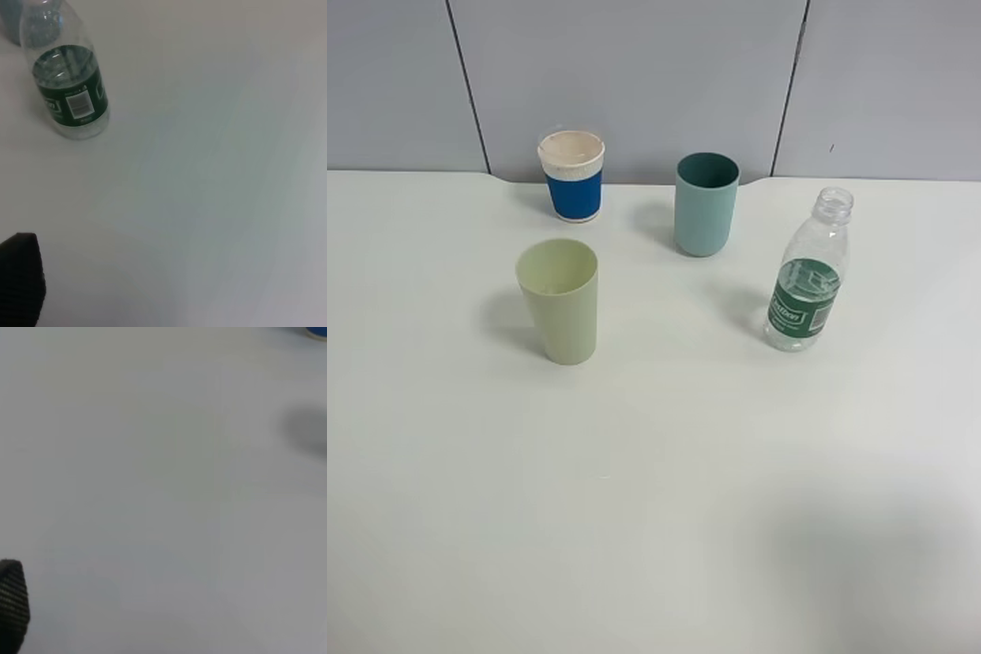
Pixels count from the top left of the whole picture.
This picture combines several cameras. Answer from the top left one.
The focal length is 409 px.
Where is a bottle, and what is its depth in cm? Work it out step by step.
Pixel: (69, 84)
Edges: (32, 76), (95, 55)
Apparent size = √((95 - 32)² + (76 - 55)²) = 66 px
Physical size ≈ 5.4 cm
Distance from the camera = focal length · physical size / apparent size = 409 · 5.4 / 66 = 33.5 cm
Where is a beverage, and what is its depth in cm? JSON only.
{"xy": [74, 129], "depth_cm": 38.9}
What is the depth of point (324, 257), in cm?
33.8
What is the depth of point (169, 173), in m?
0.385
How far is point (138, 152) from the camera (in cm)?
39.9
